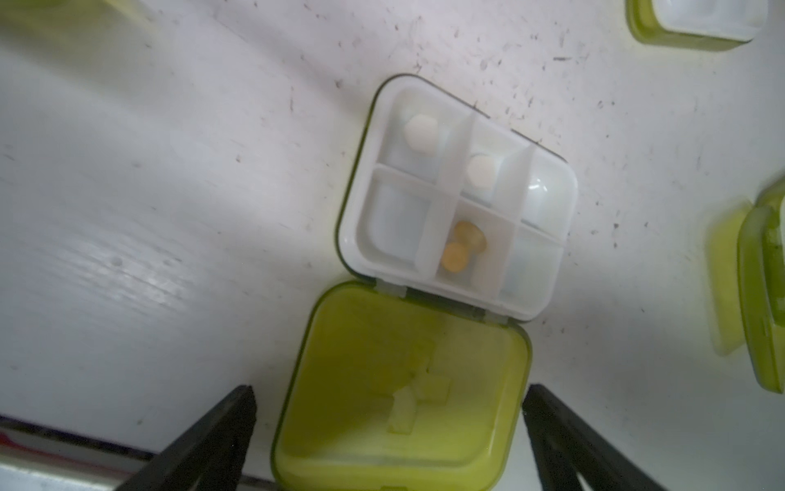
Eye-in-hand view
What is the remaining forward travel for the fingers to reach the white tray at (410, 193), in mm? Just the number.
41
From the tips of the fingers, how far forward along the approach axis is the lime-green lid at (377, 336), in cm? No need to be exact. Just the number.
2
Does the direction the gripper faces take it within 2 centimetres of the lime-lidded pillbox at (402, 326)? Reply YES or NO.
YES
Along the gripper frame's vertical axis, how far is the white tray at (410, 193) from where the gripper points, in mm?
56 up
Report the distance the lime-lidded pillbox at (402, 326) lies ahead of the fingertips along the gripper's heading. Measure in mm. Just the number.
24
